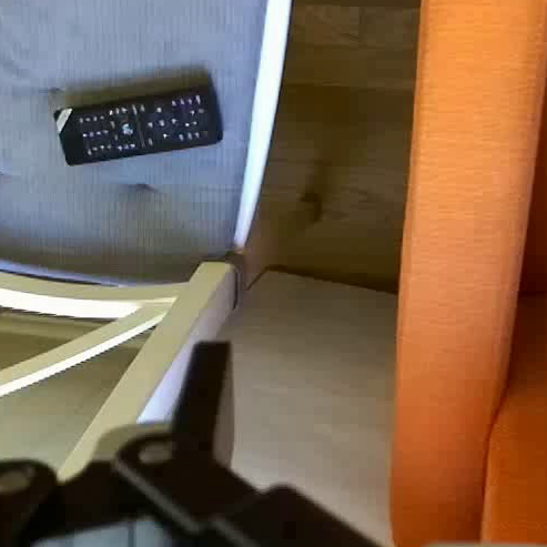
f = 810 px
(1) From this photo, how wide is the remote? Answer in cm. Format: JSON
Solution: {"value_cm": 5.3}
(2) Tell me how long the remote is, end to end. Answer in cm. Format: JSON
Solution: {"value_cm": 15.8}
